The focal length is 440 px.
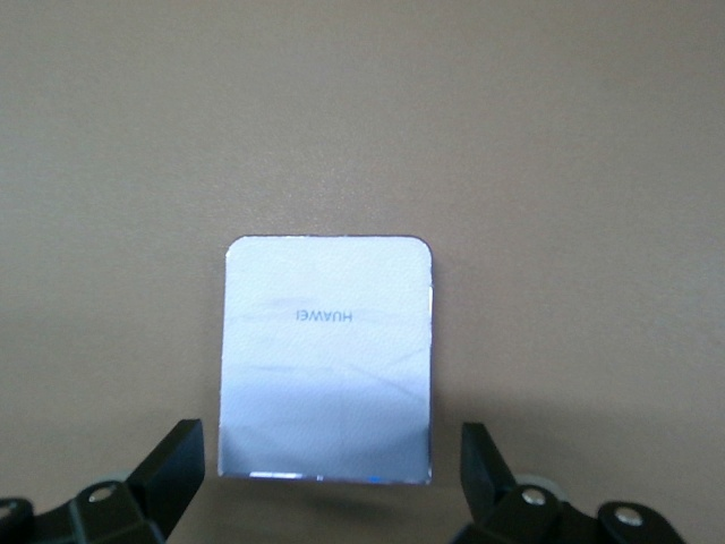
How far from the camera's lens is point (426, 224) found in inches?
6.95

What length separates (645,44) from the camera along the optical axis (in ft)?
0.600

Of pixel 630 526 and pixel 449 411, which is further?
pixel 449 411

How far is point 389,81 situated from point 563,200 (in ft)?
0.287

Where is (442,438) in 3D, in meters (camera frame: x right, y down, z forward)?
(0.029, 0.062, 0.166)

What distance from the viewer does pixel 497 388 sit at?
168 millimetres

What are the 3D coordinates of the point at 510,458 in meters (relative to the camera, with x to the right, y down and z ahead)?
(0.055, 0.070, 0.165)

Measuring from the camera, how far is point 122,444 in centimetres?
16.9

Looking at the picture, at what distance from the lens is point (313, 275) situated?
0.514ft

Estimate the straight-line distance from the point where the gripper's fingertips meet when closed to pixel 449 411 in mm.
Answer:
43

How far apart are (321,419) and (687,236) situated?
15.9cm

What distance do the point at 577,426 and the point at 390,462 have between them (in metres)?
0.074

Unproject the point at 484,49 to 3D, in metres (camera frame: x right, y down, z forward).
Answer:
(0.050, -0.095, 0.185)

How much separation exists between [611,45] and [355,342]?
164 mm

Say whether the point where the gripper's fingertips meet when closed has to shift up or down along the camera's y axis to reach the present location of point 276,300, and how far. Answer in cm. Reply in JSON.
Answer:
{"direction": "up", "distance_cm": 5.0}

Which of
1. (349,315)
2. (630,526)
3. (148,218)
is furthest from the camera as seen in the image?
(148,218)

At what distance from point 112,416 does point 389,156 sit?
0.495ft

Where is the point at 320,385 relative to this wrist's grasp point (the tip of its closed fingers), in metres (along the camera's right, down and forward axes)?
(-0.005, -0.021, -0.012)

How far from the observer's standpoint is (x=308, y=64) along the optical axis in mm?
187

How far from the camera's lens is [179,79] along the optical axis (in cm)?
18.7

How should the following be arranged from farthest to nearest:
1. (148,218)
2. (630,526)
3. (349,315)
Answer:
(148,218)
(349,315)
(630,526)

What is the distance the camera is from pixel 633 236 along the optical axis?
0.569ft

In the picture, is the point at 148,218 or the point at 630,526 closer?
the point at 630,526

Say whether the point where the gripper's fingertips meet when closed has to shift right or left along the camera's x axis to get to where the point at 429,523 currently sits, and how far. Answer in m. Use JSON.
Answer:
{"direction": "right", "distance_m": 0.035}

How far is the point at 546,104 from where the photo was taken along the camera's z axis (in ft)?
0.594

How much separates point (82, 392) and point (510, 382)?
0.168m

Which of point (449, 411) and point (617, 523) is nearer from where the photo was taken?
point (617, 523)
